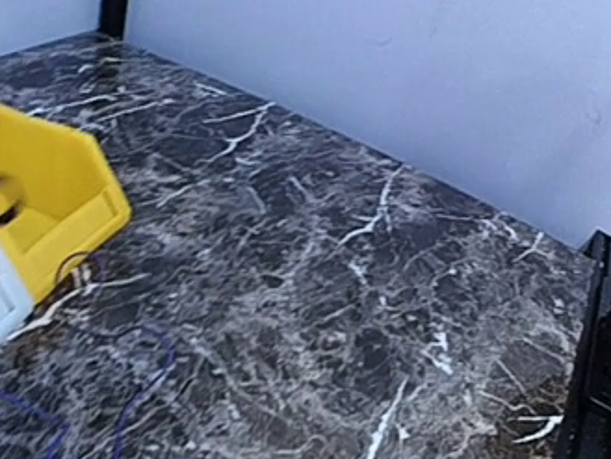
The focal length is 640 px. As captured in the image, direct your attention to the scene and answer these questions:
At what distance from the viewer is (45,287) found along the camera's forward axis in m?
0.36

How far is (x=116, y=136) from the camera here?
0.60 meters

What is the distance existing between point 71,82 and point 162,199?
247 mm

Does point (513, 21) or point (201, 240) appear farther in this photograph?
point (513, 21)

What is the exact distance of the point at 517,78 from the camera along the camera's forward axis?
0.68 meters

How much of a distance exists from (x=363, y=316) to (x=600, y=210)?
0.39m

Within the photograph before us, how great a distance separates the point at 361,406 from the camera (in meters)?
0.40

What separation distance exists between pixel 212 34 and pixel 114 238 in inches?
18.13

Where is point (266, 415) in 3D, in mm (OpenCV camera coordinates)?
(-22, 111, 369)

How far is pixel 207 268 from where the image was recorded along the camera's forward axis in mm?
466

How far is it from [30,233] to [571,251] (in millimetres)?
527

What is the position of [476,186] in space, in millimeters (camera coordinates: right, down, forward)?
(208, -52, 756)

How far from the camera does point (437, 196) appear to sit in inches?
26.03

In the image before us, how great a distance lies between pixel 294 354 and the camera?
0.42m

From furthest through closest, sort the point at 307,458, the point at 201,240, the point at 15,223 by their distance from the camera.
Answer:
the point at 201,240 > the point at 15,223 > the point at 307,458

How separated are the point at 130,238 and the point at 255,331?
0.12 m

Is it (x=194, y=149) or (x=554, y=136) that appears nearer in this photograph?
(x=194, y=149)

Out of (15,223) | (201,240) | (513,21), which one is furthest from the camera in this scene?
(513,21)

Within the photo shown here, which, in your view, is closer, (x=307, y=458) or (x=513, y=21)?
(x=307, y=458)

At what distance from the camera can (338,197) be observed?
1.982 ft

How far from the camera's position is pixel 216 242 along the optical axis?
49.6cm

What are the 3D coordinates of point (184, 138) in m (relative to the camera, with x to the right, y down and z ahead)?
(-0.120, -0.092, 0.626)

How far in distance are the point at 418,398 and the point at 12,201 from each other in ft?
1.11
